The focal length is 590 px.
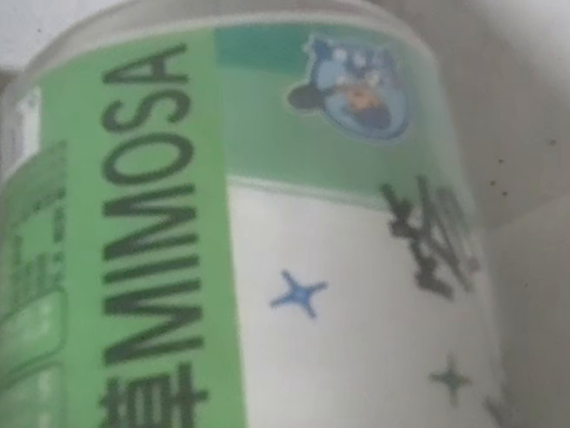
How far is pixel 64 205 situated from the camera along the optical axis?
8.2cm

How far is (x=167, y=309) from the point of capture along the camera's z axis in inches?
2.89

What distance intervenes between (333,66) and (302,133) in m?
0.01

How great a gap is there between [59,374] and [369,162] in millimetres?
48

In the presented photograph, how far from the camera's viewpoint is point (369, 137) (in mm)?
83

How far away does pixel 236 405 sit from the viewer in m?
0.07

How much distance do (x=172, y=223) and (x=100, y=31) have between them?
31 mm

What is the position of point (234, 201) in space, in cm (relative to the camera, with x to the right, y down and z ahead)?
(-0.6, -0.1, 7.8)

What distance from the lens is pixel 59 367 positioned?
0.243ft

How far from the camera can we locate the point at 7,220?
0.290 feet

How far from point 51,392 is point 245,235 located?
0.099 ft

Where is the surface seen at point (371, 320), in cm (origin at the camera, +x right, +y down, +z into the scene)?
(1.1, 1.3, 7.4)

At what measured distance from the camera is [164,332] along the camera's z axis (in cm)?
7.2

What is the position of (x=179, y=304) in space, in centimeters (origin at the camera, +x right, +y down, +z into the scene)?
(-1.3, 1.1, 7.3)

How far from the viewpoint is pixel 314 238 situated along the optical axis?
0.251ft

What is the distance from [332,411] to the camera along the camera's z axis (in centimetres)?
6.9

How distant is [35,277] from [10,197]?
0.049 ft
